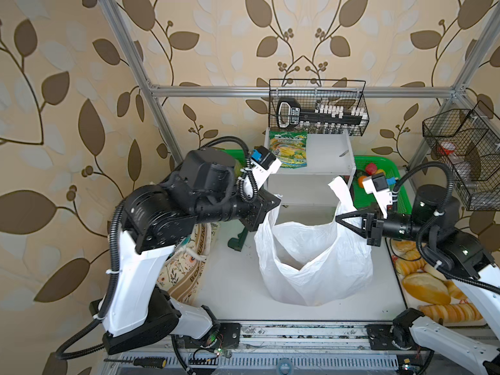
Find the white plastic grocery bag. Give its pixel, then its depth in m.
(306, 263), 0.576 m
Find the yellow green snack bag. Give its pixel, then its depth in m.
(290, 148), 0.783 m
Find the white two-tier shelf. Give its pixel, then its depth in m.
(327, 153), 0.815 m
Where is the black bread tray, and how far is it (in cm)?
(428, 291), 77.9 cm
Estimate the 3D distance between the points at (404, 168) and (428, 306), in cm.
70.5
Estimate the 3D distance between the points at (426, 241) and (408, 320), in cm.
31.1
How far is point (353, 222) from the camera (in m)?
0.550
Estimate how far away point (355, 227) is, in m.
0.551
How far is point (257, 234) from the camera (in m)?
0.547
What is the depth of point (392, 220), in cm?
50.2
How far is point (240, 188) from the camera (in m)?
0.416
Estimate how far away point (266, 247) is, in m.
0.577
